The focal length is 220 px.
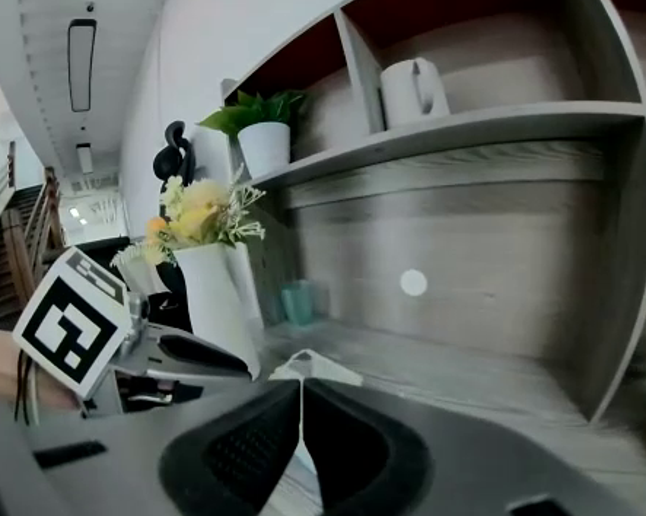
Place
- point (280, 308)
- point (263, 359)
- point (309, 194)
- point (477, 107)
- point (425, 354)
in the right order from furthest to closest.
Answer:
1. point (280, 308)
2. point (309, 194)
3. point (263, 359)
4. point (425, 354)
5. point (477, 107)

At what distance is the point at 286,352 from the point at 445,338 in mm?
300

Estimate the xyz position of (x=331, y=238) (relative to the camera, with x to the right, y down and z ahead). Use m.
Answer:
(0.019, -0.043, 0.479)

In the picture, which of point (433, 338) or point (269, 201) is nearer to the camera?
point (433, 338)

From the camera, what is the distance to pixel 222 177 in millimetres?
693

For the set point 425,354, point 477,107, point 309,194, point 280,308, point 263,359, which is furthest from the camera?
point 280,308

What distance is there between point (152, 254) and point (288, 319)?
352 mm

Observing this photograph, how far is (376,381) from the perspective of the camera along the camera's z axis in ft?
0.995

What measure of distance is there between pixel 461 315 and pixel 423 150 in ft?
0.887

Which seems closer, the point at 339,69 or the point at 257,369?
the point at 257,369

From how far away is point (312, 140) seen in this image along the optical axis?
450mm

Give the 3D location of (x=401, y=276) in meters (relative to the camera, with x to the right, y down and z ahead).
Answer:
(0.146, 0.033, 0.400)

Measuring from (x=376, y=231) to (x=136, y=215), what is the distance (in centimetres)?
304.3

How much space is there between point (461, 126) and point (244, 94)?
0.353 metres

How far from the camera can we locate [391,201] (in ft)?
1.250

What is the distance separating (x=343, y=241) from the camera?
1.515ft

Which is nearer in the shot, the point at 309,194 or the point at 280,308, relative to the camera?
the point at 309,194

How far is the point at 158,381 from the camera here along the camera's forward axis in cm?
12.5

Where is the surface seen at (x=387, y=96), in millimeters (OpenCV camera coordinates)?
(86, -206, 249)

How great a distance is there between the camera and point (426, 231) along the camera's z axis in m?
0.355

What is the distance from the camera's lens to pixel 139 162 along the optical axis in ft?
5.312

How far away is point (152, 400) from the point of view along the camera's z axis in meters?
0.121

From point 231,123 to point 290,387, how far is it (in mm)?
444
